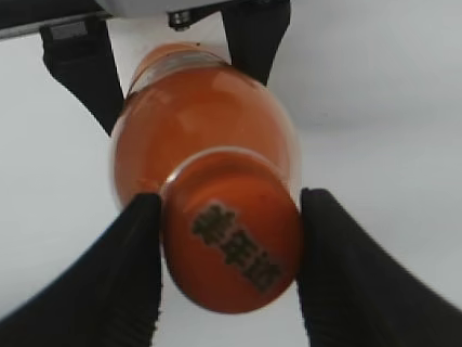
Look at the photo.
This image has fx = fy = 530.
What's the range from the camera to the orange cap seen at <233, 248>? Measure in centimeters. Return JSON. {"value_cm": 10.9}
